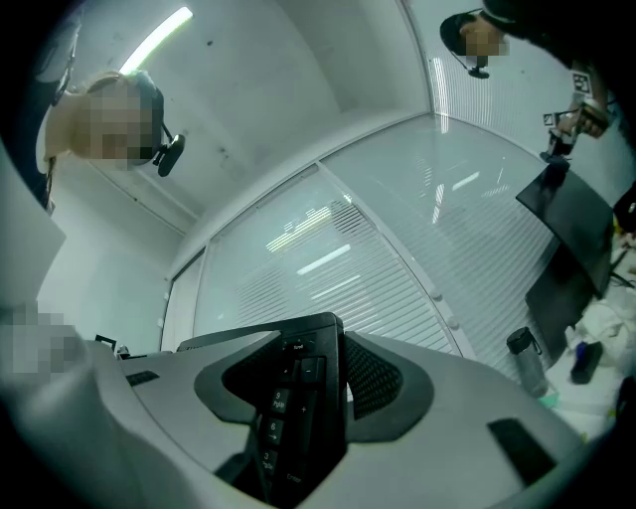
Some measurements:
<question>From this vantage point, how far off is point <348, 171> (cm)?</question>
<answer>Maybe 83 cm.</answer>
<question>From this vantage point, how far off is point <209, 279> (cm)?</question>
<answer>Maybe 97 cm.</answer>
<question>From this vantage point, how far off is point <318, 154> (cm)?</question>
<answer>Maybe 108 cm.</answer>
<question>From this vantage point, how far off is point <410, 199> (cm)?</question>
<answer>Maybe 55 cm.</answer>
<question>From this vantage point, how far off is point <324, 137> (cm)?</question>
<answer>Maybe 126 cm.</answer>
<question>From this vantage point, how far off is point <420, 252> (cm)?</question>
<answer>Maybe 44 cm.</answer>
